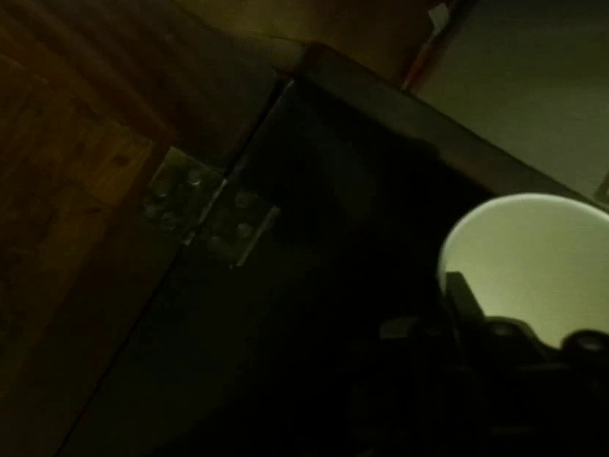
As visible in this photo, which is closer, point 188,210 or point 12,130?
point 12,130

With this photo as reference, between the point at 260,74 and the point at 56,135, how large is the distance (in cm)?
10.2

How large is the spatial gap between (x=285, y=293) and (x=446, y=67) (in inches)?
36.32

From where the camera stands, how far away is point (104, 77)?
26.1cm

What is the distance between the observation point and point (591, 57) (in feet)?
2.566

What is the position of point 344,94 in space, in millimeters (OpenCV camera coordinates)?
(20, -64, 260)

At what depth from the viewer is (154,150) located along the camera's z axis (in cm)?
27.9

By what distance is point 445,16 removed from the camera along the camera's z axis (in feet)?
3.971

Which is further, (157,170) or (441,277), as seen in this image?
(157,170)

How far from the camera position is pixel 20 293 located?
0.279 metres

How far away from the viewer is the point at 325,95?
0.879ft

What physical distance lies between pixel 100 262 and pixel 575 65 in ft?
2.557

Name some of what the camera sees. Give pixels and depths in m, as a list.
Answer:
- cup (568,266): 0.186 m

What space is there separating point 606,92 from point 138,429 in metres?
0.729

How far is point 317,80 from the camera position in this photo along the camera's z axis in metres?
0.265

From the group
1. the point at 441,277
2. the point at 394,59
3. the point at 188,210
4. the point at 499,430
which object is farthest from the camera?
the point at 394,59

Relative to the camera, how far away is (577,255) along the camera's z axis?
7.22 inches

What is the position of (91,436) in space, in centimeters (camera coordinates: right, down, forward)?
(-12.3, 12.1, 31.9)
